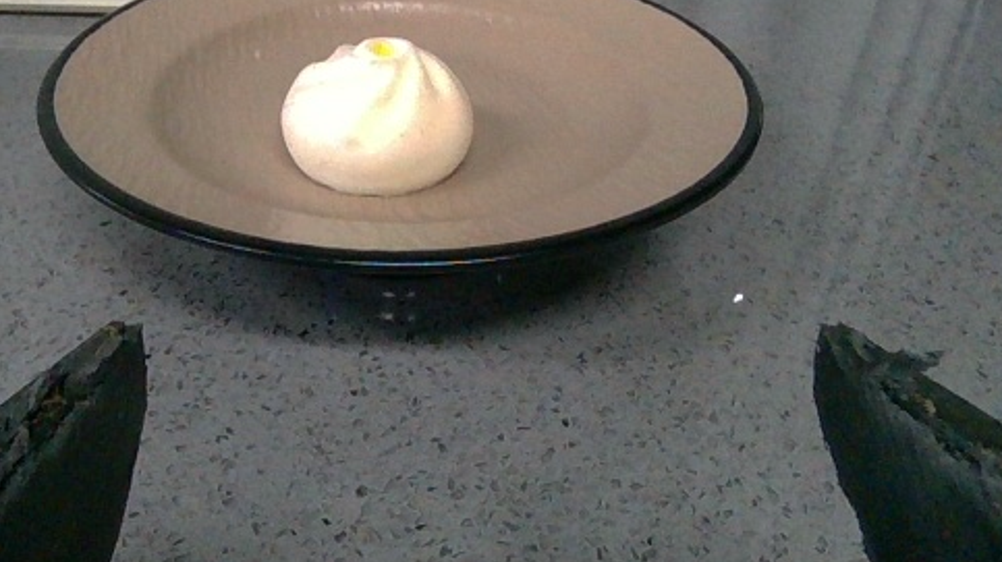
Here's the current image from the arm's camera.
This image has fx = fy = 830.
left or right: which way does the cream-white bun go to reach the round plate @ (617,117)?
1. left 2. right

2. right

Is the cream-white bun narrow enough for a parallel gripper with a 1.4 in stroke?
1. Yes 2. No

2. No

